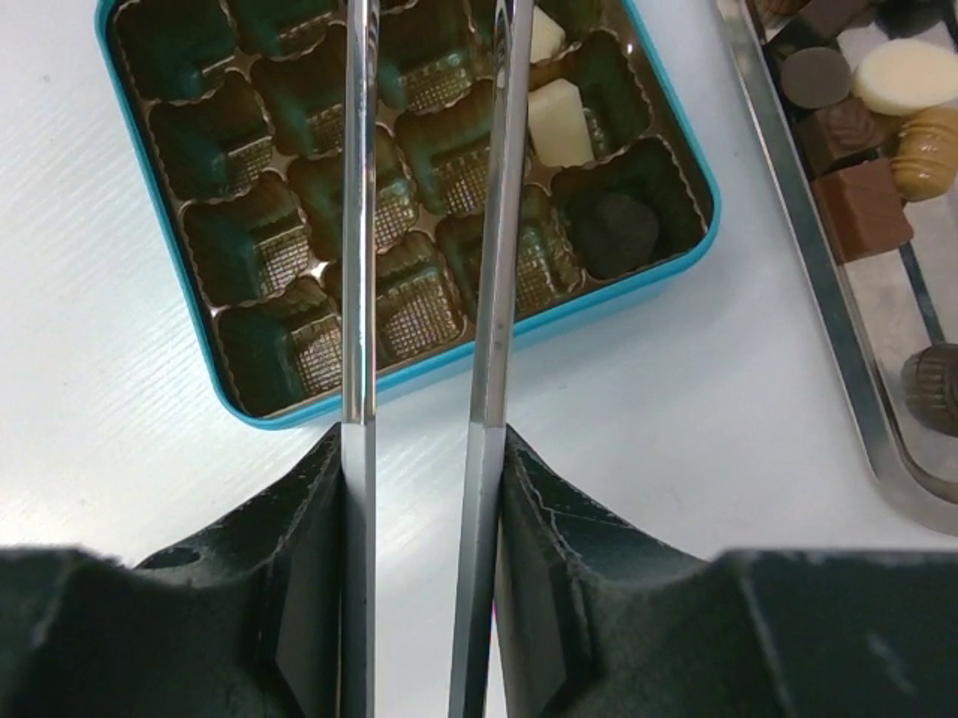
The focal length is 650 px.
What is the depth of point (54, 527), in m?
0.292
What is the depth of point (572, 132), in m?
0.243
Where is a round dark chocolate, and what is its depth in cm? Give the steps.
Location: (954, 377)
Edges: (957, 344), (957, 437)
Apparent size = 437 - 344 = 93 px
True size: about 3.4 cm
Distance = focal length * true size / apparent size = 650 * 3.4 / 93 = 23.8 cm
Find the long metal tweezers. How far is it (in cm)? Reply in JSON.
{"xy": [509, 138], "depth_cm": 11.3}
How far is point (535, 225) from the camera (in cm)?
25.8
